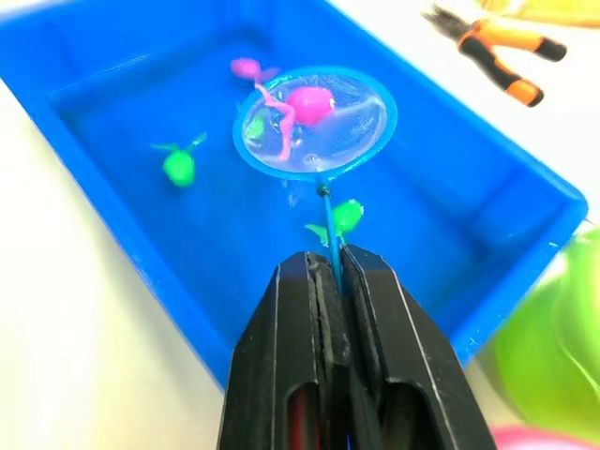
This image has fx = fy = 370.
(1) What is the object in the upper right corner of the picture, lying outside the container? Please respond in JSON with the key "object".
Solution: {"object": "pliers"}
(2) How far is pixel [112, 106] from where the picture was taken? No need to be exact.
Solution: about 27 cm
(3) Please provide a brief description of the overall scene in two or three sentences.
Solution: A black gripper holds a small blue hand net over a blue rectangular tray. A pink item with a tail-like strand is seen at the net, and other small pink and green items are in the tray. A hand tool with orange and black handles lies nearby, and a blurred bright green object is at the right.
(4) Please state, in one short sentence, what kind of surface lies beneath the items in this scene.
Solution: The items rest on a white, table-like surface.
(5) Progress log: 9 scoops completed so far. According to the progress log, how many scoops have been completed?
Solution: The log states that 9 scoops have been completed.
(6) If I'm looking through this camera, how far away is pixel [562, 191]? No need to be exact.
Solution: about 19 cm
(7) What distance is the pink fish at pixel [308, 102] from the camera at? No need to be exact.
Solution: about 18 cm
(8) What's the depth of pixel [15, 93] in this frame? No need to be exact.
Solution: about 20 cm
